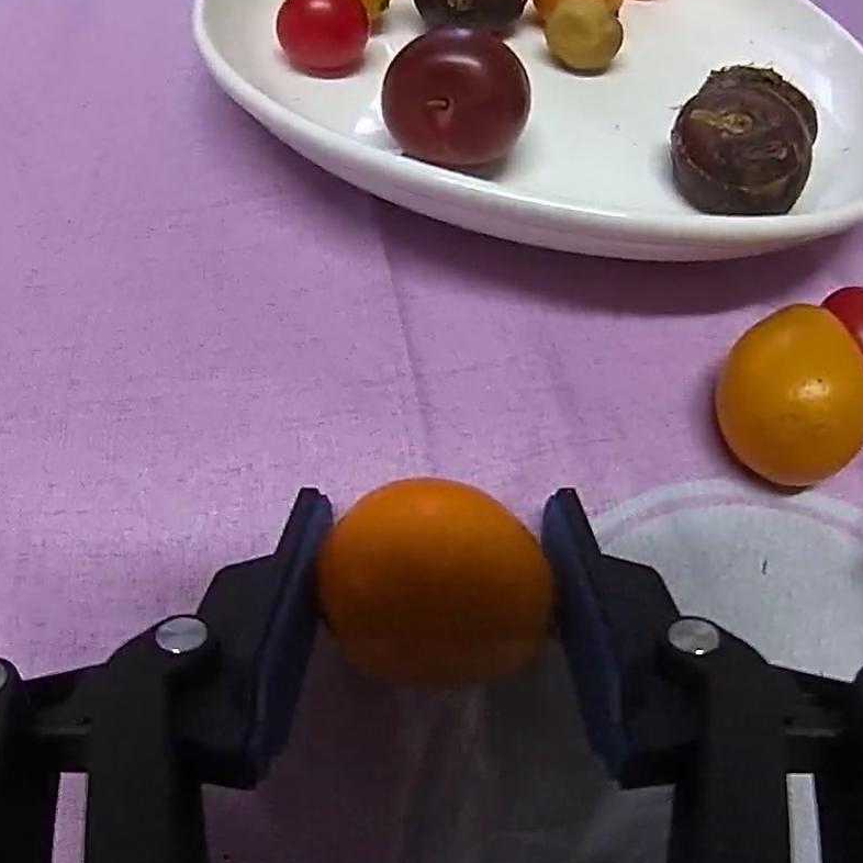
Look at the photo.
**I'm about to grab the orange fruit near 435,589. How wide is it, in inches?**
1.4 in

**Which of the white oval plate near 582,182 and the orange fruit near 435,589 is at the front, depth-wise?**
The orange fruit

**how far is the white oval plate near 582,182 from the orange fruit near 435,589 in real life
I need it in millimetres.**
128 mm

